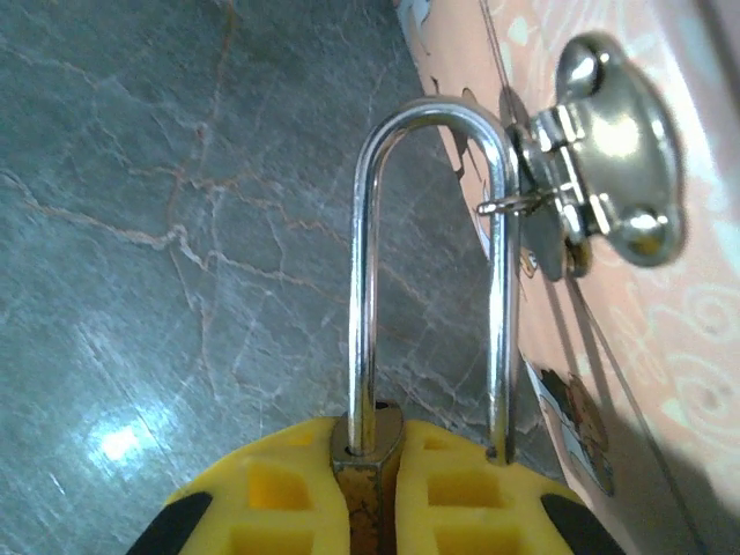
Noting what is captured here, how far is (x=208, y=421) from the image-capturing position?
11.7 cm

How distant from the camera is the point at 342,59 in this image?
0.396ft

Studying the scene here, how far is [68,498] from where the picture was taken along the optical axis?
11.6cm

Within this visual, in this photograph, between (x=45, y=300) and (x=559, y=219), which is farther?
(x=45, y=300)

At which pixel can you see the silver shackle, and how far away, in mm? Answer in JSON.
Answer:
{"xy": [430, 112], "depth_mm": 68}

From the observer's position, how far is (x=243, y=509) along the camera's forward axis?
0.204ft

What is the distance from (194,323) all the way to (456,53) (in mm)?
90

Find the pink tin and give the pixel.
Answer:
(683, 382)

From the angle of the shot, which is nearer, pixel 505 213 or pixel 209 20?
pixel 505 213

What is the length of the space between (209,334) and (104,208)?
1.74 inches

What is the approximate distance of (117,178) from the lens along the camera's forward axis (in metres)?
0.120

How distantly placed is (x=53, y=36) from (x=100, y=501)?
12.5 cm

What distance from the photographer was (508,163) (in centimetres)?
6.5

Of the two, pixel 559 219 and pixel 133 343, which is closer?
pixel 559 219

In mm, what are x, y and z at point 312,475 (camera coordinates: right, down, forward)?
(-10, 31, 69)

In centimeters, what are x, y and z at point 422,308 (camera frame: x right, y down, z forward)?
(1.2, 0.9, 11.8)

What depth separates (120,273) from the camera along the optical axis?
119mm

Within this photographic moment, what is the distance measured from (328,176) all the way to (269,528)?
85 mm

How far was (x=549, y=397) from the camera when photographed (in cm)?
10.4

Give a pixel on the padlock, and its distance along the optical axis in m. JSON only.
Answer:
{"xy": [368, 453], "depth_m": 0.076}
